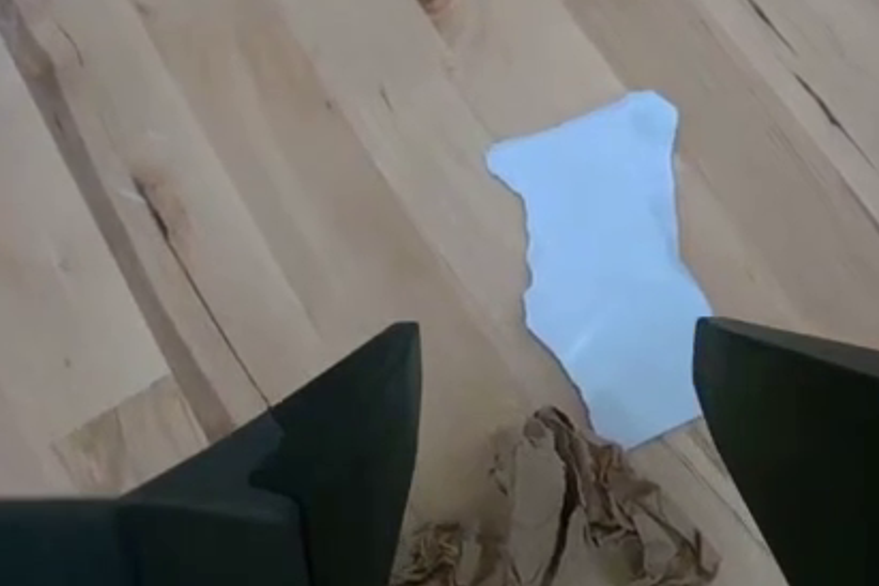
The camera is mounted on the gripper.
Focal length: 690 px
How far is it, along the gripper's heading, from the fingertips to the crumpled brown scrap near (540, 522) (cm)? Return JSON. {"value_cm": 6.5}
